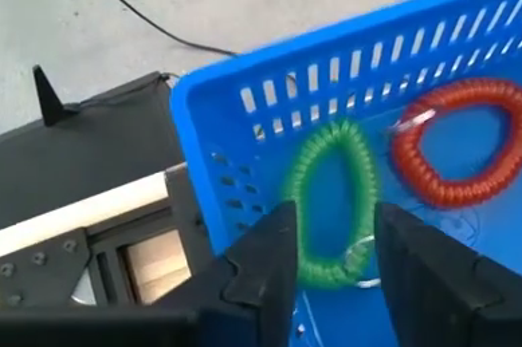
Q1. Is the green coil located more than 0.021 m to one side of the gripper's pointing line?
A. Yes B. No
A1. A.

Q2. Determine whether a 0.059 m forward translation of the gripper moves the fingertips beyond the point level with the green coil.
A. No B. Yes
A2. B.

